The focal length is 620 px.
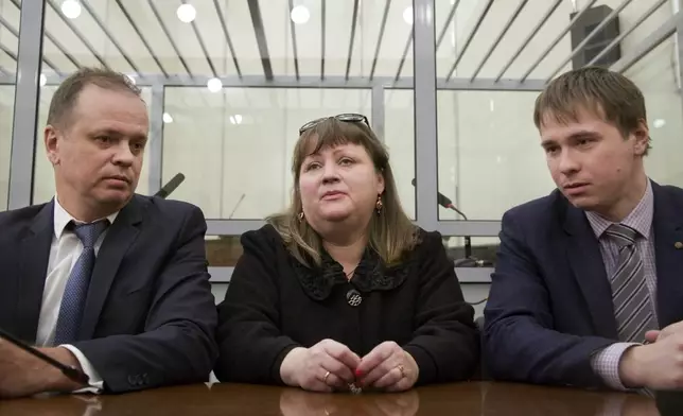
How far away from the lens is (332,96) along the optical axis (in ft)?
10.9

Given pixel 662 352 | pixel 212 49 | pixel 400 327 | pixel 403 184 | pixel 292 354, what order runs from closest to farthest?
pixel 662 352
pixel 292 354
pixel 400 327
pixel 403 184
pixel 212 49

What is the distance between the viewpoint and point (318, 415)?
88 cm

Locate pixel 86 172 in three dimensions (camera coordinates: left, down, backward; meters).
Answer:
(0.61, -0.09, -1.48)

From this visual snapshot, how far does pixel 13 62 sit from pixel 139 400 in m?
2.35

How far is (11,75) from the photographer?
111 inches

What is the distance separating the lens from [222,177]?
3230mm

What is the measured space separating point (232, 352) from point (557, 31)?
8.17 ft

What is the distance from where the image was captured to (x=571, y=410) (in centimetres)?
93

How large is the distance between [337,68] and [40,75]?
1472 mm

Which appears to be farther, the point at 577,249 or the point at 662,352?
the point at 577,249

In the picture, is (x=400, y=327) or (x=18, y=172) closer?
(x=400, y=327)

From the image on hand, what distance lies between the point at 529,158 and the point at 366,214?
5.36 ft

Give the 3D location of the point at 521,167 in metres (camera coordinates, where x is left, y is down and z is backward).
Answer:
(-0.89, -0.20, -3.06)

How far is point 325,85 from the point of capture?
11.0 feet

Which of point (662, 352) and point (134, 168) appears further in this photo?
point (134, 168)

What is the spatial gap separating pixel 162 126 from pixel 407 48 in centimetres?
130

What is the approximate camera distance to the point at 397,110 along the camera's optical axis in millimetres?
3021

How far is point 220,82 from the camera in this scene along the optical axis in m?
3.32

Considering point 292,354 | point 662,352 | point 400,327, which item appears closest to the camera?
point 662,352

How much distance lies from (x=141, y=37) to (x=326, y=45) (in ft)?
3.19

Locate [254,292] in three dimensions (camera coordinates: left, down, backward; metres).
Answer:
(0.22, 0.21, -1.55)

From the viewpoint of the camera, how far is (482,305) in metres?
2.64
